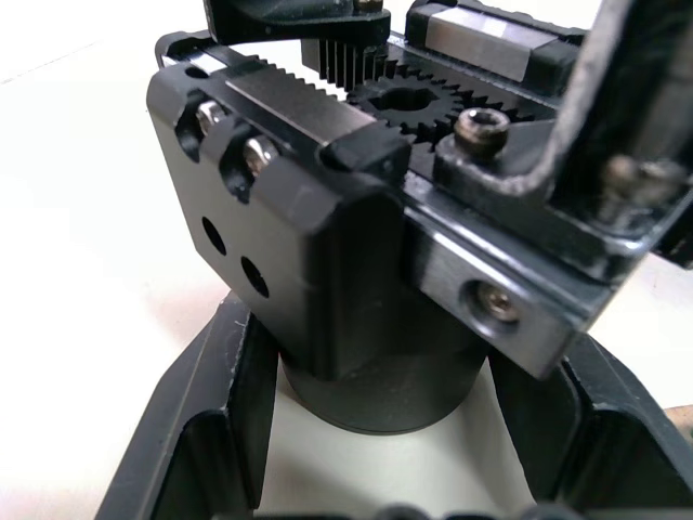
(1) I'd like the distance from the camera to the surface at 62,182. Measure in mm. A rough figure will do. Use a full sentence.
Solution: The distance between the lens and the surface at 62,182 is 143 mm.
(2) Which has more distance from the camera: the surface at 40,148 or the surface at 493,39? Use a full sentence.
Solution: Between the surface at 493,39 and the surface at 40,148, the object deeper in the scene is the surface at 40,148.
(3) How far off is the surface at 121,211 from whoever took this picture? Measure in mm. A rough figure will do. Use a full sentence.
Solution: The surface at 121,211 appears at a camera distance of 132 mm.
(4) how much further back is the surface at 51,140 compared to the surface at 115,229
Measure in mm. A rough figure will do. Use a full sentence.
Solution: The range offset of the surface at 51,140 beyond the surface at 115,229 is 33 mm.
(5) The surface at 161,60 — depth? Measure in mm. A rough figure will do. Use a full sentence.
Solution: The distance between the camera and the surface at 161,60 comes out to 64 mm.
